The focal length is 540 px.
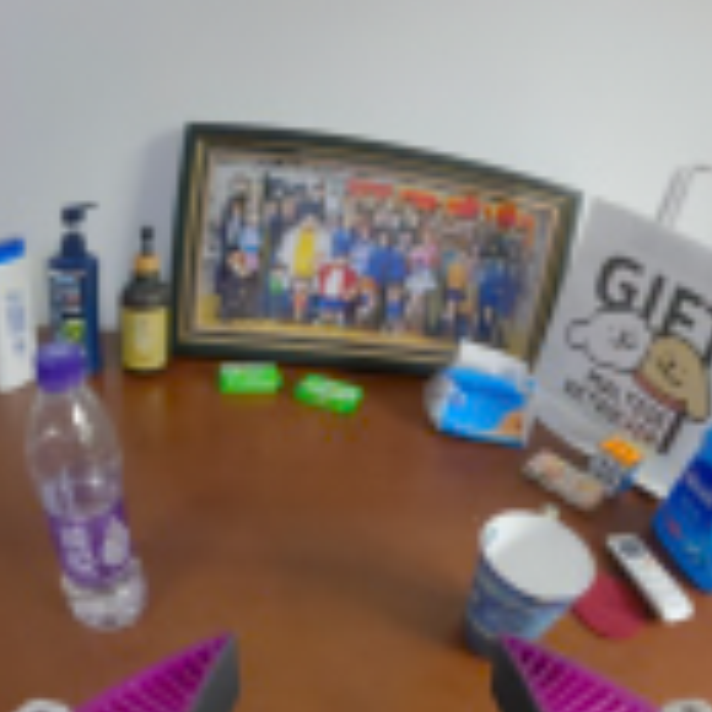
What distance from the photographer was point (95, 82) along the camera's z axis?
0.658m

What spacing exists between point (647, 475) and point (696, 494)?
0.131 meters

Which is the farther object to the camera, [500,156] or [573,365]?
[500,156]

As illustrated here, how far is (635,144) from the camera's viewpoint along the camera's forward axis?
0.811 m

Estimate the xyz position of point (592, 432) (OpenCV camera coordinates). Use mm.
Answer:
(337, 101, 708)

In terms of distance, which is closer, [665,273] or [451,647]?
[451,647]

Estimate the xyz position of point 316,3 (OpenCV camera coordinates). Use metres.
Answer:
(-0.062, -0.532, 0.664)

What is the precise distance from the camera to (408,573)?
18.50 inches

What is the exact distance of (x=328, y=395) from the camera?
2.319ft

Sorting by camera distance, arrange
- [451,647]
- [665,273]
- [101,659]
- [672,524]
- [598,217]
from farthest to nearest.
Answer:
[598,217] > [665,273] > [672,524] > [451,647] > [101,659]

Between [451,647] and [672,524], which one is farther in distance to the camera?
[672,524]

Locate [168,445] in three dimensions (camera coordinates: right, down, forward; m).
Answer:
(-0.216, 0.097, 0.584)

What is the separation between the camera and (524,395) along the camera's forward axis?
0.693 metres

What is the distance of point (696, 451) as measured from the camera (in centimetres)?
53.9

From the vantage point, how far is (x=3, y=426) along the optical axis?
549 mm

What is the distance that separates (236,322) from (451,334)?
0.330 meters

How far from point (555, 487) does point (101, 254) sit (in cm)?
74.2

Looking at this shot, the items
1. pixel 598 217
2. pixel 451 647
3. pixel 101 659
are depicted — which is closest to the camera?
pixel 101 659

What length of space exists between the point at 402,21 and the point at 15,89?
599 mm

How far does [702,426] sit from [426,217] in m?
0.486

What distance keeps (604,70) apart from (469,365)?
0.586m

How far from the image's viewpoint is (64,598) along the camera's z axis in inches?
14.40

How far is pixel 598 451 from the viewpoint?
64.3 cm
